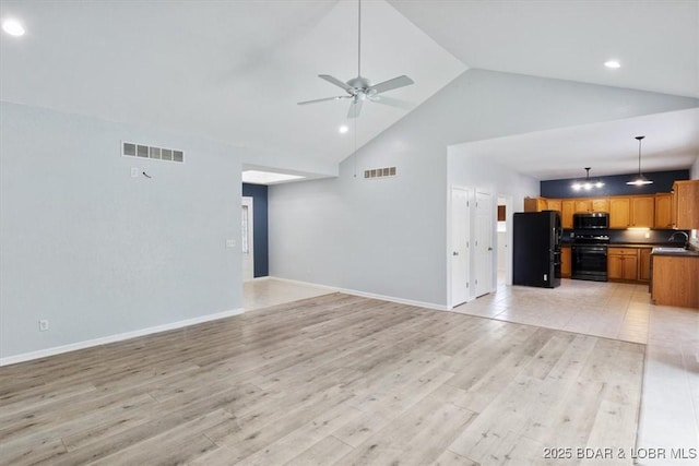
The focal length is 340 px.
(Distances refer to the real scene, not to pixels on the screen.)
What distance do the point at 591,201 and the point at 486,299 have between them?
186 inches

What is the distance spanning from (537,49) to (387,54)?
5.91 ft

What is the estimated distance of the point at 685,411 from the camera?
2.63 m

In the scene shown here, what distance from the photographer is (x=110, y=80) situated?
3.76 metres

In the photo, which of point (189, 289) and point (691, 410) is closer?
point (691, 410)

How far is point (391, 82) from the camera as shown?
3.11m

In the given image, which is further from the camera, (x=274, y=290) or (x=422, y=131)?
(x=274, y=290)

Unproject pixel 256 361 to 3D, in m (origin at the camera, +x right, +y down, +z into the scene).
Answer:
(-1.00, 1.38, 3.69)

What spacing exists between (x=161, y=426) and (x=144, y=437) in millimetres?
137

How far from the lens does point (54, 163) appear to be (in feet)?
12.8

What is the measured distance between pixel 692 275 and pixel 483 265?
128 inches

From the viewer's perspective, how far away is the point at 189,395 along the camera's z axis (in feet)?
9.72

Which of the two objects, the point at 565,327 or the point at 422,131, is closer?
the point at 565,327

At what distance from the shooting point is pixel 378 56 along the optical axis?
4.51 meters

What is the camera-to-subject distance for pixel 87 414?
2691 millimetres

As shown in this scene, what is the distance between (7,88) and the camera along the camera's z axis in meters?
3.49

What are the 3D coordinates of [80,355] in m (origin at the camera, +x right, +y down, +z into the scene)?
(-3.06, 1.39, 3.91)

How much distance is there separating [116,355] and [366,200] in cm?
473

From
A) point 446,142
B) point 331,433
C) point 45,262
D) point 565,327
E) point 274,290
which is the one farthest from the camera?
point 274,290

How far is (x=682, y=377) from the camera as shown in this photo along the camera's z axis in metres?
3.20

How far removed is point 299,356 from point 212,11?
3612mm

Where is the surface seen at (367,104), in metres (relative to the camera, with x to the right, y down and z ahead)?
(0.29, -2.10, 5.61)

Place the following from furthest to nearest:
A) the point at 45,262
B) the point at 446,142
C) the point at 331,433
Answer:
the point at 446,142 → the point at 45,262 → the point at 331,433
